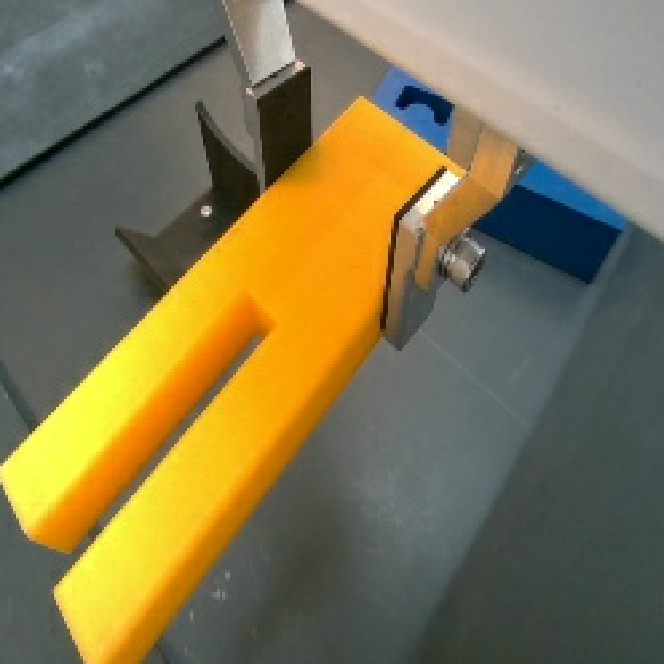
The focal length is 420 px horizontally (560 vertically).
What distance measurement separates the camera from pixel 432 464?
0.297 meters

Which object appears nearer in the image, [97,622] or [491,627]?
[97,622]

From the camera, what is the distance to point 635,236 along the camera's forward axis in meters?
0.385

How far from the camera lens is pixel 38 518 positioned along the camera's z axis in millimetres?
110

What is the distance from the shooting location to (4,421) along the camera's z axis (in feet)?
0.948

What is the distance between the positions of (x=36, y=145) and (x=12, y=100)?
0.038 m

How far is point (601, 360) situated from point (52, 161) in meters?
0.535

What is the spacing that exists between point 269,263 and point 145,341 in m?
0.043

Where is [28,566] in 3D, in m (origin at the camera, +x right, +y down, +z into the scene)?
(-0.174, 0.100, 0.231)

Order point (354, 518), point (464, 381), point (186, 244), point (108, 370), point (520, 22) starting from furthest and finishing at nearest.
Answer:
1. point (186, 244)
2. point (464, 381)
3. point (354, 518)
4. point (108, 370)
5. point (520, 22)

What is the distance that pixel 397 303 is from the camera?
0.124 m

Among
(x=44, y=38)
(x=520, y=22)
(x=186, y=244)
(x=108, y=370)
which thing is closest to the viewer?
(x=520, y=22)

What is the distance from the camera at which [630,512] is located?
21.7 cm

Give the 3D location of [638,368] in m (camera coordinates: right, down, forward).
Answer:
(0.203, 0.018, 0.279)

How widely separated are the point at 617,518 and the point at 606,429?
0.054 meters

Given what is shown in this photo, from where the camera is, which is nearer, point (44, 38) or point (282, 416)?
point (282, 416)

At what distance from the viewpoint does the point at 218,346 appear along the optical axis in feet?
0.440

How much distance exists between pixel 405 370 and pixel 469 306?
0.249 feet

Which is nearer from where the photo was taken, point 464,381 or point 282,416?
point 282,416

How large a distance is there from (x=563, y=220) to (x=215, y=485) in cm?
34.0

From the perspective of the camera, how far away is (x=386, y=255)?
13.6 cm

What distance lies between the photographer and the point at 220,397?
0.120m

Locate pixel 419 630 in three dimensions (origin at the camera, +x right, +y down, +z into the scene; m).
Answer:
(0.053, 0.136, 0.252)
